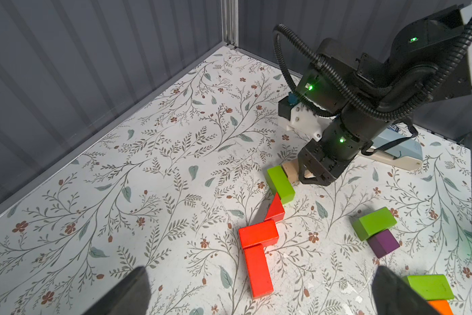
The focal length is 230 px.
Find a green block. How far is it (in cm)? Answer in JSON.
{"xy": [378, 220], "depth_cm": 38.0}
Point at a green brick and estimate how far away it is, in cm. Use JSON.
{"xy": [433, 288], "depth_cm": 32.7}
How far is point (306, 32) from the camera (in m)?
0.632
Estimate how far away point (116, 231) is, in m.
0.368
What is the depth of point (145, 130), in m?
0.494
